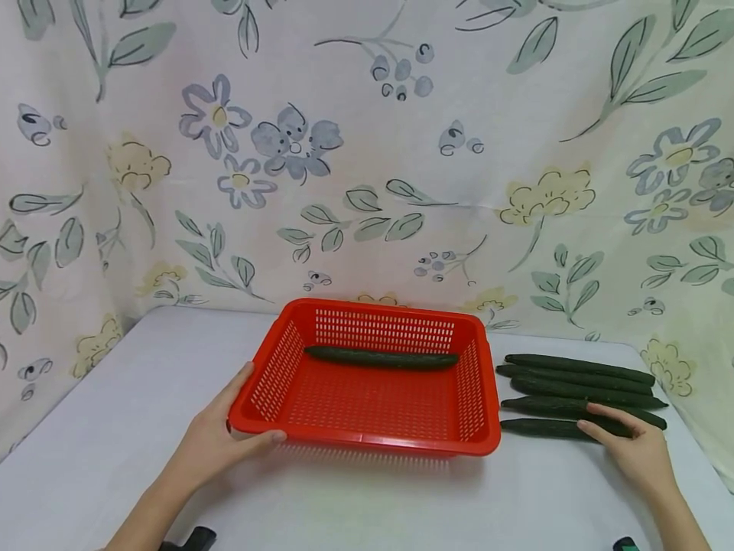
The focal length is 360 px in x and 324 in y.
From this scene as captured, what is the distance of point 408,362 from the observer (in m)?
0.62

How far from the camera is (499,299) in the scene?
0.65 m

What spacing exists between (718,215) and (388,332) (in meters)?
0.56

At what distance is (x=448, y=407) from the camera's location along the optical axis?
0.58 metres

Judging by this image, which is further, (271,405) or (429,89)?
(271,405)

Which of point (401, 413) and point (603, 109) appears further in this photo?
point (401, 413)

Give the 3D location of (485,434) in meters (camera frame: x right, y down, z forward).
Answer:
(0.151, 0.225, 0.443)

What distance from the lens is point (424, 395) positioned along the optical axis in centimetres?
60.1

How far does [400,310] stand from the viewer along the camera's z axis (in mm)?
633

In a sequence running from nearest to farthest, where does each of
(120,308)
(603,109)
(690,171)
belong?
(603,109), (690,171), (120,308)

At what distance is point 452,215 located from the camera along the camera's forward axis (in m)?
0.55

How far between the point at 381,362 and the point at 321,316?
142mm

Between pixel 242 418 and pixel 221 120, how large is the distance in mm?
425

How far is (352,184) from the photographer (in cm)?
52.4

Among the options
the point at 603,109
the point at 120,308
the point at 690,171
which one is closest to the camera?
the point at 603,109

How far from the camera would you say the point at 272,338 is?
574 millimetres

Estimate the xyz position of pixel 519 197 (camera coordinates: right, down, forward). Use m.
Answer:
(0.223, -0.127, 0.503)

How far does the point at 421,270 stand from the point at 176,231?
41.8 cm

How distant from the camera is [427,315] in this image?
2.062ft

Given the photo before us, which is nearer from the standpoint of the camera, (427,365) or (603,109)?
(603,109)

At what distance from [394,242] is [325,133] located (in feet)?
0.70

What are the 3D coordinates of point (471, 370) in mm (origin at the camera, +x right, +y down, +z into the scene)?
(172, 172, 570)

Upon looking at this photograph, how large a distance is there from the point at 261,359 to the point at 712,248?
0.72 m
